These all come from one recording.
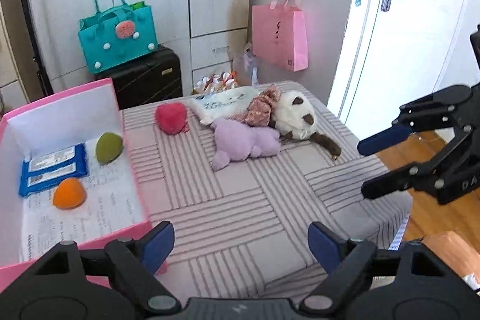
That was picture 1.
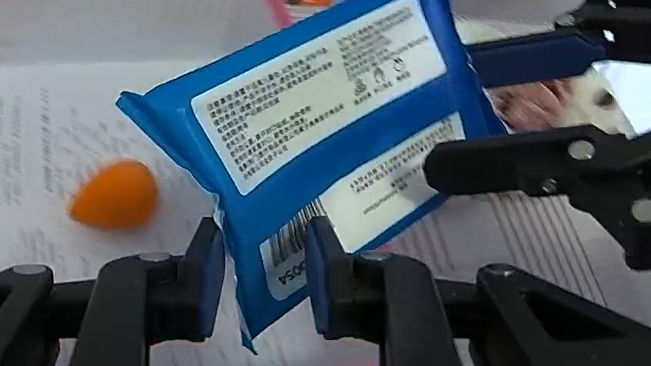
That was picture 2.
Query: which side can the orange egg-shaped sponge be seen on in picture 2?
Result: Left
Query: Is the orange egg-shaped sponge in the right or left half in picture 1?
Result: Left
